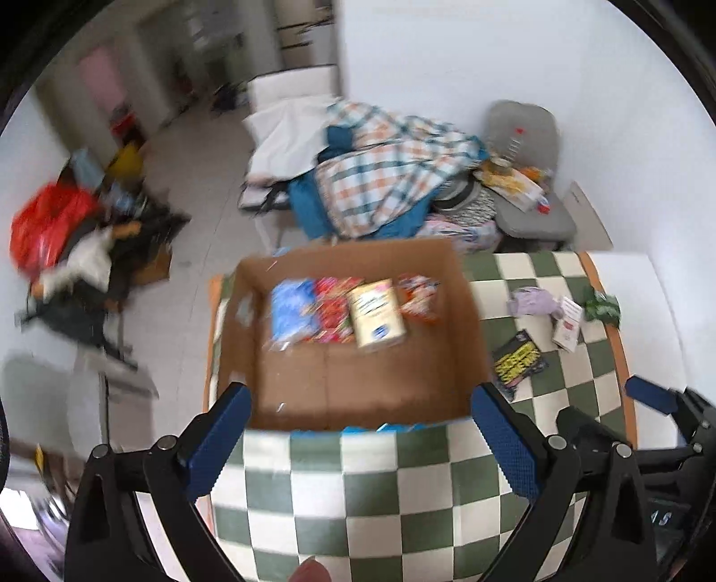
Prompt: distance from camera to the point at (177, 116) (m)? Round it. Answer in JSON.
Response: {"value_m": 2.79}

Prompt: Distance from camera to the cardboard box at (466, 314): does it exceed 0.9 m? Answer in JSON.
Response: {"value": false}

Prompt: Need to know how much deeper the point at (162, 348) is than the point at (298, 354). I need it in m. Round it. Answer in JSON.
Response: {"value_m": 0.78}

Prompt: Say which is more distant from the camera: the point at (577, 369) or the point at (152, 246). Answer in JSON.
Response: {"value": "point at (152, 246)"}

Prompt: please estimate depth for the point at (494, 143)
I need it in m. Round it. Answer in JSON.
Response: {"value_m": 0.90}

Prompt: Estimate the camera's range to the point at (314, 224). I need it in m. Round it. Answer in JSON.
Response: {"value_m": 1.03}

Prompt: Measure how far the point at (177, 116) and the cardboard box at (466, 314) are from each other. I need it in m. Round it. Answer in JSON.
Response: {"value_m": 4.83}

